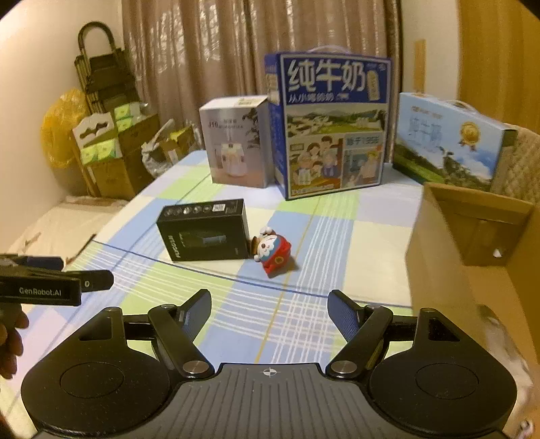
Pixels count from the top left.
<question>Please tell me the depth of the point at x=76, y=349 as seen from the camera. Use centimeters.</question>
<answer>5.2 cm</answer>
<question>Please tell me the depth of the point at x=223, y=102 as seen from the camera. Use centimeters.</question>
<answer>46.8 cm</answer>
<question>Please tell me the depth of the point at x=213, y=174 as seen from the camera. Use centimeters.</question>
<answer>56.2 cm</answer>
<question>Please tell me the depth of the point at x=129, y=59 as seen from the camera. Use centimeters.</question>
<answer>141.1 cm</answer>
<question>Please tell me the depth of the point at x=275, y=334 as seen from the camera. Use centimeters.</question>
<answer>27.4 cm</answer>
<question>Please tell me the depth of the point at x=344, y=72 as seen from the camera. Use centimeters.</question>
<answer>35.5 cm</answer>
